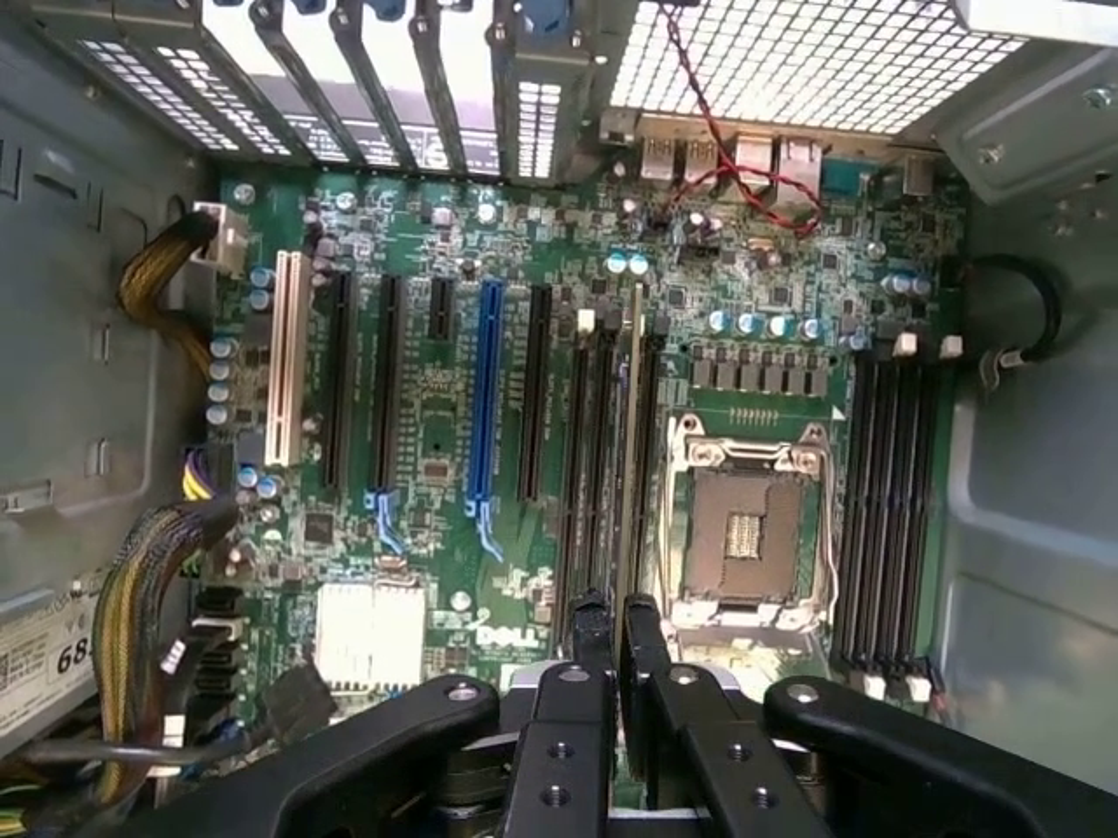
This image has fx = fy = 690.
Input: If I'm looking through this camera, how far away is the green motherboard at (x=397, y=566)?
Output: 29.3 cm
Input: Ignore everything else; how wide is the square processor socket at (x=743, y=549)?
Output: 4.8 cm
Input: How far away does the square processor socket at (x=743, y=549) sit from the point where this was shot?
Output: 30.0 cm
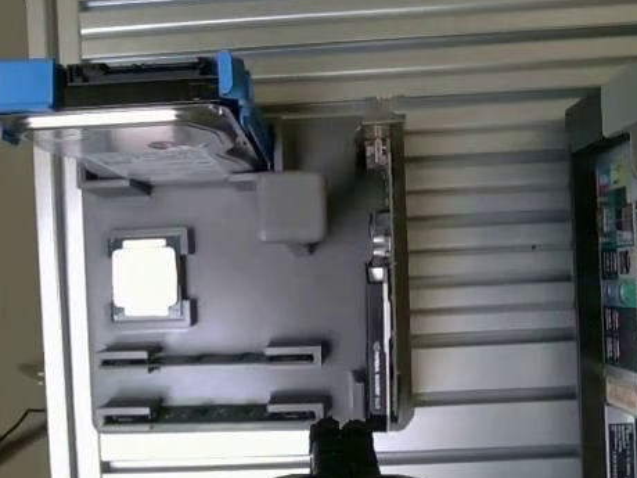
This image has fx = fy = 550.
Input: If I'm looking through this camera, how far away is the square silver processor at (x=147, y=257)?
Output: 35.1 cm
Input: Ignore everything else; how wide is the square silver processor at (x=147, y=257)?
Output: 4.8 cm
